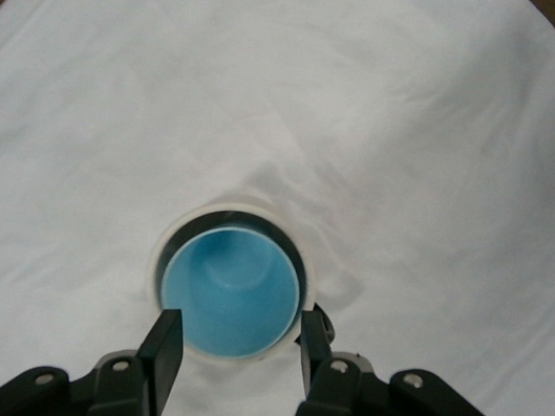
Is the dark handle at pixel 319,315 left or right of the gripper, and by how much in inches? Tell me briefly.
Close to 1.2 inches to the right.
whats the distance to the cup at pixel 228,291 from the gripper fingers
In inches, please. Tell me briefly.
Around 3.8 inches to the cup at pixel 228,291.
